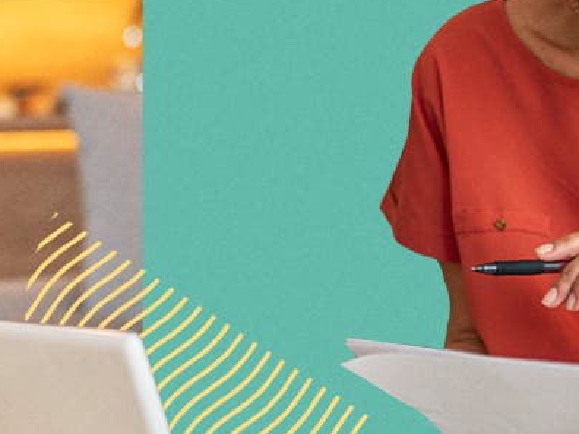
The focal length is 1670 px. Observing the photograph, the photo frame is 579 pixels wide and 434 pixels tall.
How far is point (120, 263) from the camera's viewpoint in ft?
5.67

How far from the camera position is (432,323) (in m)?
1.65

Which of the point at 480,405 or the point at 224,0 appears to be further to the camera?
the point at 224,0

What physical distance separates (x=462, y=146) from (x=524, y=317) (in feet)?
0.51

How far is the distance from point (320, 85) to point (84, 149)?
0.39 metres

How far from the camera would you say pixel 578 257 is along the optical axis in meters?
1.08

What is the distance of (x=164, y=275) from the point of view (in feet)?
5.42

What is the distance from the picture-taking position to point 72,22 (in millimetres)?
6198

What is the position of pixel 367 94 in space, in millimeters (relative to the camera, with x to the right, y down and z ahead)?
(77, -121, 1648)

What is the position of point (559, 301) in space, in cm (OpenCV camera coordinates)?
(17, 5, 106)

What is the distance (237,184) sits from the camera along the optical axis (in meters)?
1.66

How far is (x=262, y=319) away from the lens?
65.3 inches

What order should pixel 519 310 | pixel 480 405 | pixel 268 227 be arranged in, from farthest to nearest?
pixel 268 227
pixel 519 310
pixel 480 405

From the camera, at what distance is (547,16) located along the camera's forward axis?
1.42m

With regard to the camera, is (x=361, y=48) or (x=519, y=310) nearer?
(x=519, y=310)

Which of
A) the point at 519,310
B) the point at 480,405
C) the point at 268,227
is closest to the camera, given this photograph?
the point at 480,405

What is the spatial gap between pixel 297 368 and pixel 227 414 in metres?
0.08

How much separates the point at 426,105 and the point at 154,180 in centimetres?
32

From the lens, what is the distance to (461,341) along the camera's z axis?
1430 millimetres

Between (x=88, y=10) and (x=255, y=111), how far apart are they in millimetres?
4624

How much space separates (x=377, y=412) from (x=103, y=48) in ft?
15.2

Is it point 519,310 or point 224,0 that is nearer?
point 519,310

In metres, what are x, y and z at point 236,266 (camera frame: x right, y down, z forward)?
(-0.05, 0.05, 1.65)
